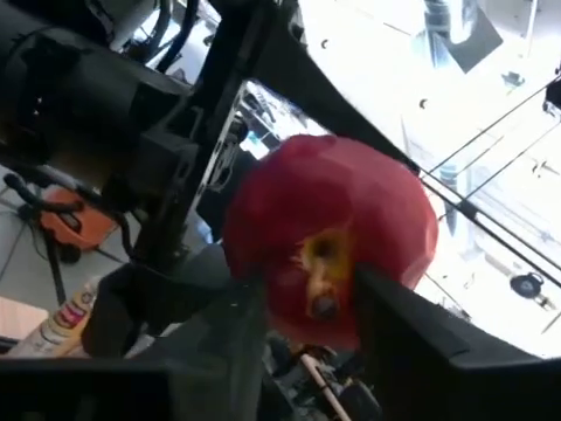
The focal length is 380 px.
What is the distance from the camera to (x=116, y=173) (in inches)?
5.90

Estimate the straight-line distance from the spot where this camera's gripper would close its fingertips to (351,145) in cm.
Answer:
4.3

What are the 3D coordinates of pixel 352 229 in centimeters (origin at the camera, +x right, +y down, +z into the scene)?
(2.0, 0.5, 10.8)

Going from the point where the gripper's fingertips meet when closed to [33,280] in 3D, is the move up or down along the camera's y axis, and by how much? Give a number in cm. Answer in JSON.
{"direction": "down", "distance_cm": 39.4}

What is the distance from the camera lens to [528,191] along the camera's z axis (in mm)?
3039

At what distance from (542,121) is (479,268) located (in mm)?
1699

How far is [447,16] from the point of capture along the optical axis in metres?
2.097

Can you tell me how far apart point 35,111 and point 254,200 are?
101mm

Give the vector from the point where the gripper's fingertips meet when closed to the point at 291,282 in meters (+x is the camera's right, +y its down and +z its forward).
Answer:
(-0.007, 0.001, -0.005)

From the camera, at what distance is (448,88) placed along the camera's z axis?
121.48 inches

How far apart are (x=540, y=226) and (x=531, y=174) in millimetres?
524

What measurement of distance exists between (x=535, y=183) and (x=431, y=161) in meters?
0.983

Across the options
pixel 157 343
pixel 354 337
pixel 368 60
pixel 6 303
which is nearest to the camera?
pixel 157 343

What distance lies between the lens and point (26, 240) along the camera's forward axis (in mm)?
2420

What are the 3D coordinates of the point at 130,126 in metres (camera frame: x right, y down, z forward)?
(-0.057, -0.032, 0.143)

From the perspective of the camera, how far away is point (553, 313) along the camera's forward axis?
340.5cm

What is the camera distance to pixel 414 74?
10.896ft

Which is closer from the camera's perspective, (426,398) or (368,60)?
(426,398)

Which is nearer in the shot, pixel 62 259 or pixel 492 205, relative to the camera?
pixel 62 259

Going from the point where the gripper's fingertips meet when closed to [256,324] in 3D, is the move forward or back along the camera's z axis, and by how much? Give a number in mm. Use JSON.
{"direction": "back", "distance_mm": 26}

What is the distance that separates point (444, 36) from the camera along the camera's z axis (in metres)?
2.211

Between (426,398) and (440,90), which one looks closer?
(426,398)

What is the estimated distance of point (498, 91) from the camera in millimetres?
2719

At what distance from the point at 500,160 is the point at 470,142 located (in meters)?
0.286

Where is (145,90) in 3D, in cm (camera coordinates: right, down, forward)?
(-5.1, -4.5, 14.3)

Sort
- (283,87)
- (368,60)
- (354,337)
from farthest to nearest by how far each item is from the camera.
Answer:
(368,60) > (283,87) > (354,337)

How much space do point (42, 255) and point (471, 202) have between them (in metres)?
3.575
